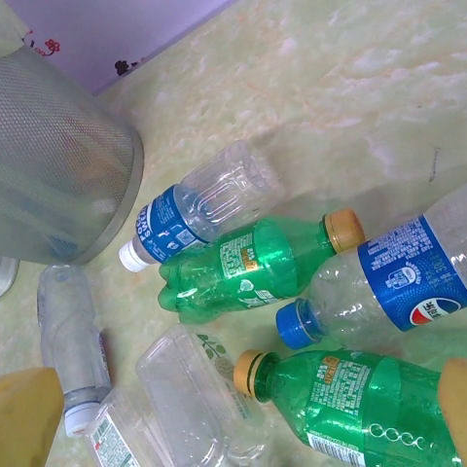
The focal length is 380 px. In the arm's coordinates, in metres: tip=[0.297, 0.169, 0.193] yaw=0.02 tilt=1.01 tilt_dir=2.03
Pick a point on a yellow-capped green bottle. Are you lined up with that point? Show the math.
Yellow-capped green bottle: pixel (366, 404)
Where the gripper would land if lowered vertically: (392, 393)
Offset right in the image: about -0.012 m
Offset up in the image: about -0.004 m
Image right, in the arm's axes = (cos(yaw), sin(yaw)) = (cos(0.02), sin(0.02)) = (1.000, 0.020)
Image up, in the arm's axes = (-sin(yaw), cos(yaw)) = (-0.020, 1.000)
Move = offset right * image right + offset up * image up = -0.012 * (1.000, 0.020) + (-0.004) * (-0.020, 1.000) = (-0.012, -0.004) m
Target = tip + move = (0.297, 0.169) + (-0.012, -0.004) = (0.285, 0.165) m
Length of the move = sqrt((-0.012)^2 + (-0.004)^2) = 0.013 m
Lined up (within 0.02 m)? 0.013 < 0.02, so yes
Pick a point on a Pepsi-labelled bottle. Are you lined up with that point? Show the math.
Pepsi-labelled bottle: pixel (414, 272)
Where the gripper would land if lowered vertically: (392, 393)
Offset right in the image: about 0.023 m
Offset up in the image: about 0.057 m
Image right, in the arm's axes = (cos(yaw), sin(yaw)) = (cos(0.02), sin(0.02)) = (1.000, 0.020)
Image up, in the arm's axes = (-sin(yaw), cos(yaw)) = (-0.020, 1.000)
Move = offset right * image right + offset up * image up = 0.023 * (1.000, 0.020) + 0.057 * (-0.020, 1.000) = (0.022, 0.057) m
Target = tip + move = (0.297, 0.169) + (0.022, 0.057) = (0.319, 0.226) m
Length of the move = sqrt(0.022^2 + 0.057^2) = 0.061 m
Lined up (within 0.02 m)? 0.061 >= 0.02, so no
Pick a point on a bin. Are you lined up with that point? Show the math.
Bin: pixel (25, 165)
Where the gripper would land if lowered vertically: (392, 393)
Offset right in the image: about -0.270 m
Offset up in the image: about 0.203 m
Image right, in the arm's axes = (cos(yaw), sin(yaw)) = (cos(0.02), sin(0.02)) = (1.000, 0.020)
Image up, in the arm's axes = (-sin(yaw), cos(yaw)) = (-0.020, 1.000)
Move = offset right * image right + offset up * image up = -0.270 * (1.000, 0.020) + 0.203 * (-0.020, 1.000) = (-0.274, 0.198) m
Target = tip + move = (0.297, 0.169) + (-0.274, 0.198) = (0.023, 0.367) m
Length of the move = sqrt((-0.274)^2 + 0.198^2) = 0.338 m
Lined up (within 0.02 m)? 0.338 >= 0.02, so no
